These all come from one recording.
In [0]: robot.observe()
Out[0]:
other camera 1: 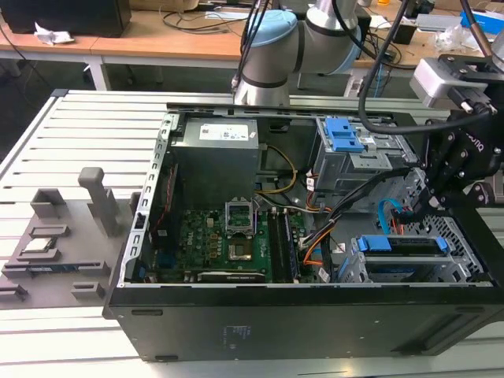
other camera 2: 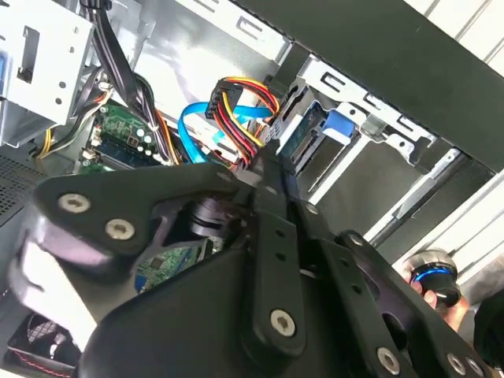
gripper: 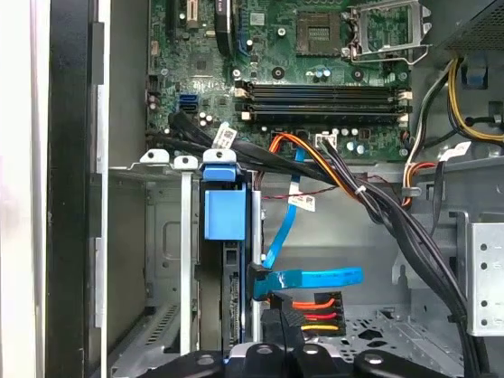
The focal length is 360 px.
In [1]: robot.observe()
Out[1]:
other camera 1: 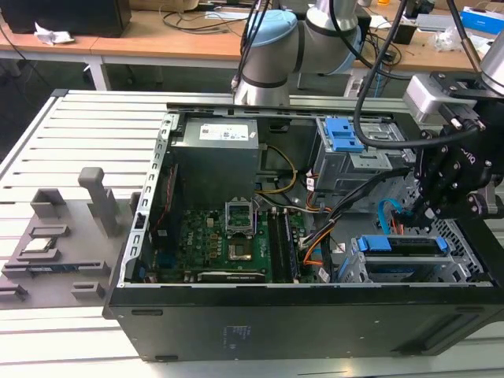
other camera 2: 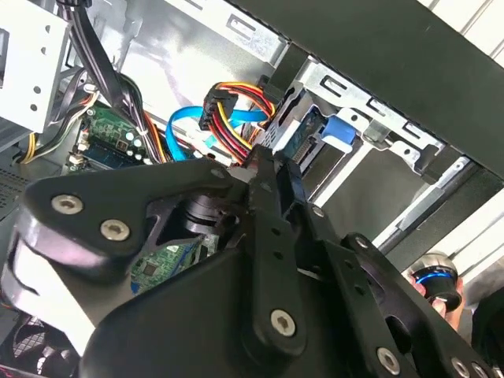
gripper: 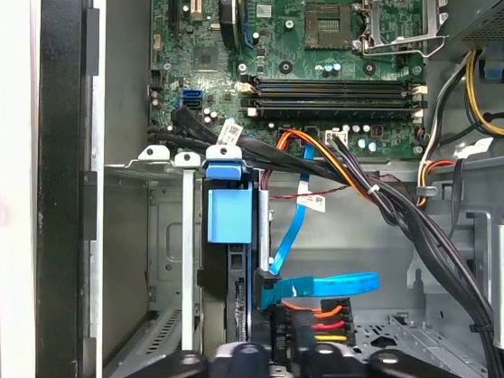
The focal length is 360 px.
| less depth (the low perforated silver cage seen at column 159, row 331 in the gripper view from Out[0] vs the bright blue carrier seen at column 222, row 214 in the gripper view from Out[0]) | The bright blue carrier. |
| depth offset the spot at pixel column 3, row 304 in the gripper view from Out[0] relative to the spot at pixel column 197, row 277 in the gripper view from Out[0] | 6 inches. |
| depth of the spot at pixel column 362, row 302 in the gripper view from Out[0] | 14 inches. |
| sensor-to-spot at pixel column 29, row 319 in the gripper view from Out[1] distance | 13 inches. |
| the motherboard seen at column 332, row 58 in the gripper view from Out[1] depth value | 13 inches. |
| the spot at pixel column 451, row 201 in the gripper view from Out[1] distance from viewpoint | 10 inches. |
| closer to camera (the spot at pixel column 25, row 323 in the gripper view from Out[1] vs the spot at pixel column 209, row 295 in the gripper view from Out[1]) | The spot at pixel column 209, row 295 in the gripper view from Out[1]. |
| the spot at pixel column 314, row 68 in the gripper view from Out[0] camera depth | 13 inches. |
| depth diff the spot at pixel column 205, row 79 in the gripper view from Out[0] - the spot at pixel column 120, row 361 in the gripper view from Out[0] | 5 inches. |
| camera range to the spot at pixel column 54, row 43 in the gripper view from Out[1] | 6 inches. |
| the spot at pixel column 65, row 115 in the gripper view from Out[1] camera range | 6 inches. |
